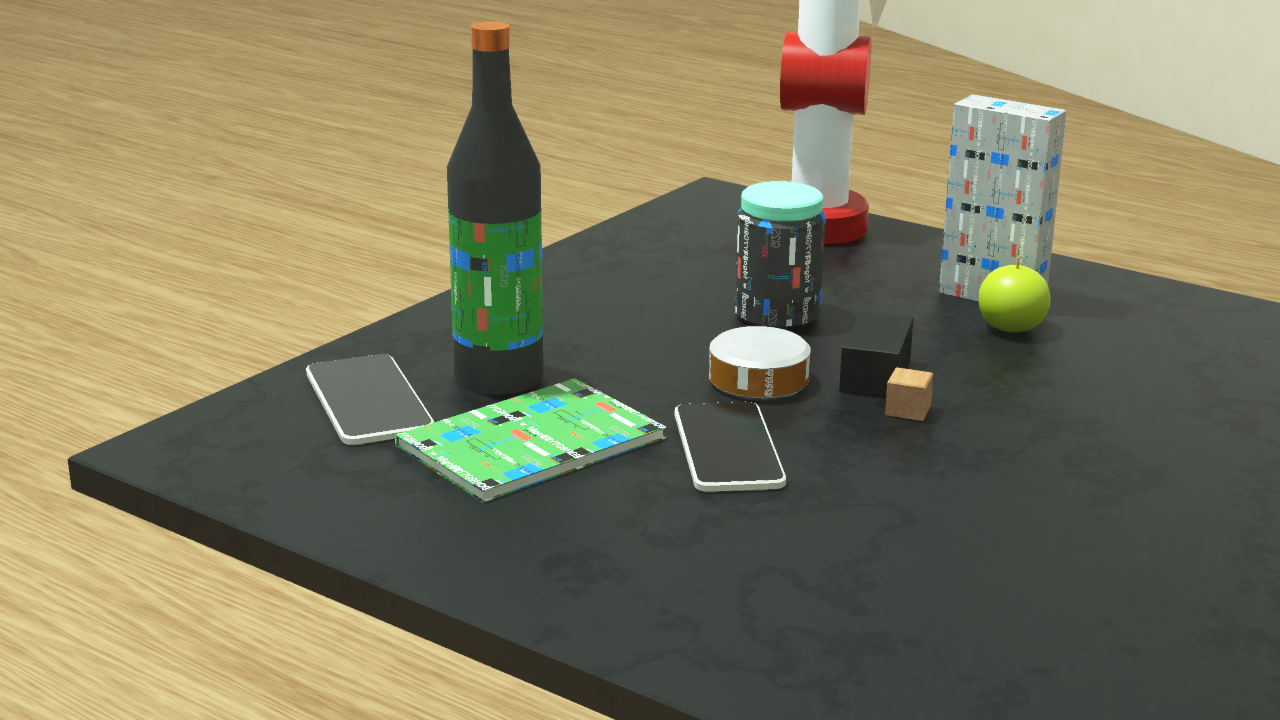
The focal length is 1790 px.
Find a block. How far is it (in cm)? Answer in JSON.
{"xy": [874, 352], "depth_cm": 147.7}
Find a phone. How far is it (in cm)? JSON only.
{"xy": [367, 398], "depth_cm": 146.0}
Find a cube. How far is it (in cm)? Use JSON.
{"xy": [909, 394], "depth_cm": 144.2}
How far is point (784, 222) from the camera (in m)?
1.581
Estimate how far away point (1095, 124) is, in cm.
461.9
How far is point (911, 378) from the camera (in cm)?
144.9
